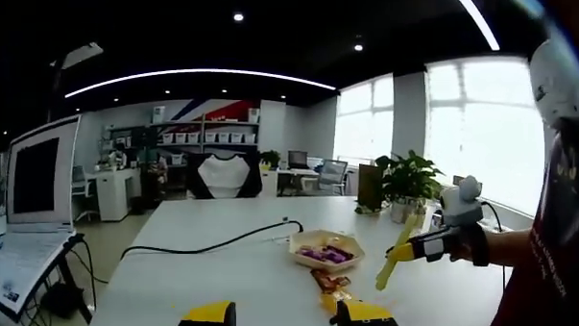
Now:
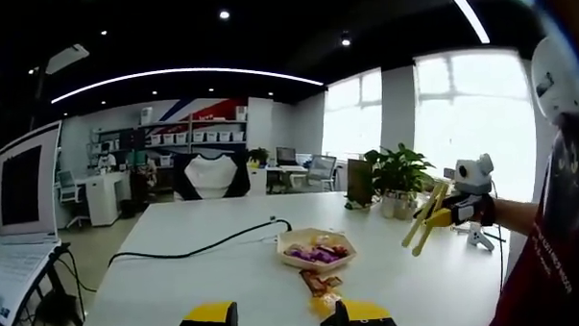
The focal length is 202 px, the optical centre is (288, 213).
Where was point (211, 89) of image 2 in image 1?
[224, 91]
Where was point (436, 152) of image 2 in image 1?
[446, 159]
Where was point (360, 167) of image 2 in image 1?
[371, 173]
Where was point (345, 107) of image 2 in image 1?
[357, 112]
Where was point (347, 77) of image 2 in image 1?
[359, 82]
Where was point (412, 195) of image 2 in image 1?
[421, 201]
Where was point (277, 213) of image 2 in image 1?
[289, 215]
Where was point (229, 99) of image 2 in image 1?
[241, 101]
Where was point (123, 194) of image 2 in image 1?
[133, 191]
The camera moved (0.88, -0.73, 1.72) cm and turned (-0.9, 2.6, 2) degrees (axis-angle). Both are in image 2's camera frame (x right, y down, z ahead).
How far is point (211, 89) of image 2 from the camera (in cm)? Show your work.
In image 1: (224, 91)
Lens distortion: too large to triangulate
Estimated depth: about 410.0 cm
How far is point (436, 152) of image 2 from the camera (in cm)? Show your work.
In image 1: (446, 159)
Lens distortion: too large to triangulate
Estimated depth: about 193.0 cm
